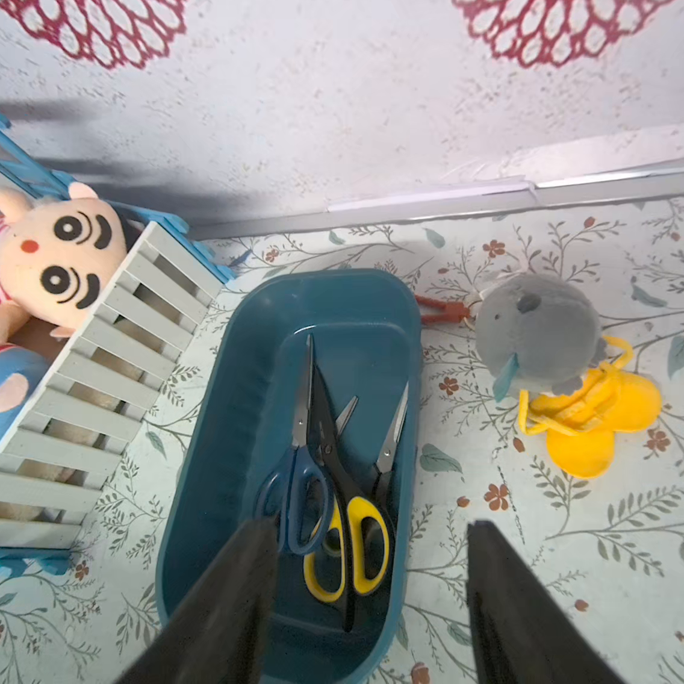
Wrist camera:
[request] Looking at the fingertips, which is closer: the grey plush toy or the dark blue scissors? Answer in JSON.
[reply] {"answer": "grey plush toy"}
